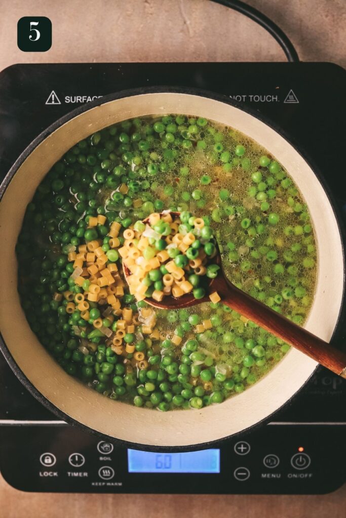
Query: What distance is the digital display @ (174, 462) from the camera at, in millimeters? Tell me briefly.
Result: About 581 mm from the camera.
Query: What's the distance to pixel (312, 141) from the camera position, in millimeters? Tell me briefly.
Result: Roughly 569 mm.
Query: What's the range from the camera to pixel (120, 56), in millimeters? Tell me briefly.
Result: Roughly 584 mm.
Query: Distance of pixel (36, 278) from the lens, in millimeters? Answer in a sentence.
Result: That's 590 mm.
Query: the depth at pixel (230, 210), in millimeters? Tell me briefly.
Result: 586 mm, roughly.
